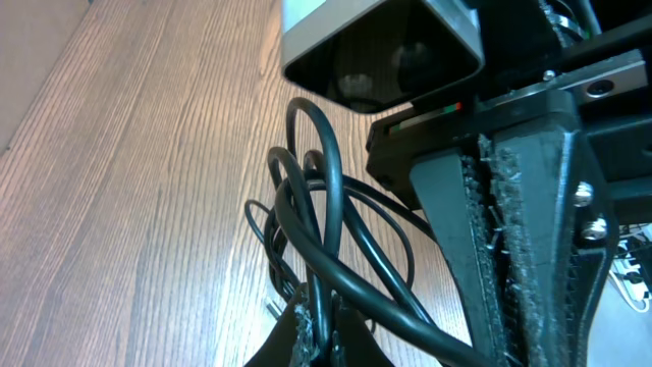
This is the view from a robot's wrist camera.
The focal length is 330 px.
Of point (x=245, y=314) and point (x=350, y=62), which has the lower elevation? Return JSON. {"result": "point (x=245, y=314)"}
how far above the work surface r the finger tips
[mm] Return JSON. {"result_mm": 345}
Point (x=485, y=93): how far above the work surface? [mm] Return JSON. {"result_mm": 368}
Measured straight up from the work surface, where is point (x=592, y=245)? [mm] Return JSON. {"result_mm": 349}
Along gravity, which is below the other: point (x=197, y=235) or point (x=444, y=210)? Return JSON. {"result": "point (x=197, y=235)"}
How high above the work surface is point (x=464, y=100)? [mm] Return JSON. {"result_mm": 363}
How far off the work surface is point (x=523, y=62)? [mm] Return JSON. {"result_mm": 378}
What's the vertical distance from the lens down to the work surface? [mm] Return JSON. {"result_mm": 445}
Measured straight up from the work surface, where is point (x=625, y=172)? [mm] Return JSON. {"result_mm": 357}
